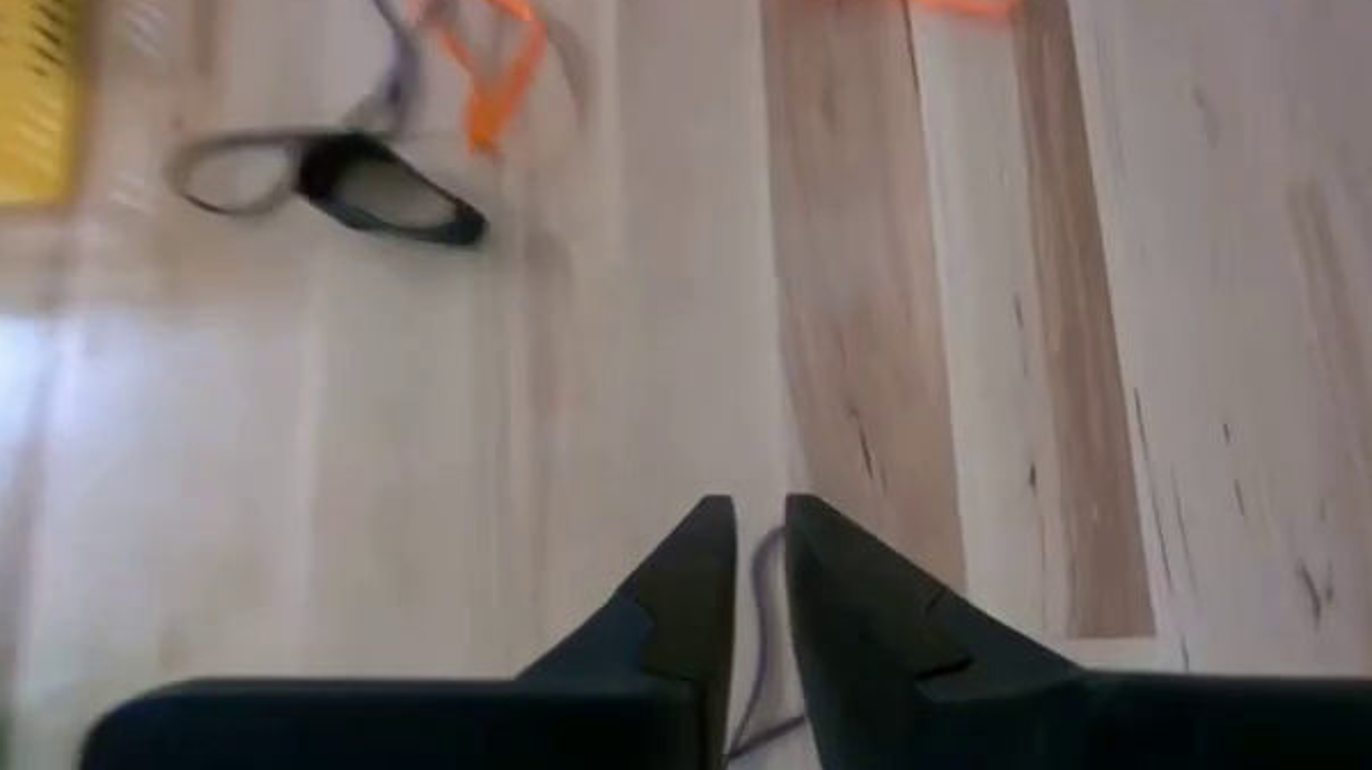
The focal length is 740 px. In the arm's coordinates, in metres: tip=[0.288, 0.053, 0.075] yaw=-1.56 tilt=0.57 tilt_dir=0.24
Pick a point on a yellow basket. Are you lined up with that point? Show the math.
Yellow basket: at (30, 26)
Where the gripper would land: (788, 540)
Error right in the picture ≈ -0.223 m
Error up in the picture ≈ 0.155 m
Picture right, in the arm's axes = (cos(yaw), sin(yaw)) = (cos(-1.56), sin(-1.56)) = (0.011, -1.000)
Picture up, in the arm's axes = (-sin(yaw), cos(yaw)) = (1.000, 0.011)
Move = error right × picture right + error up × picture up = -0.223 × (0.011, -1.000) + 0.155 × (1.000, 0.011) = (0.153, 0.225) m
Goal = tip + move = (0.288, 0.053) + (0.153, 0.225) = (0.441, 0.278) m
Length of the move = √(0.153² + 0.225²) = 0.272 m
Lined up (within 0.02 m)? 0.272 ≥ 0.02, so no
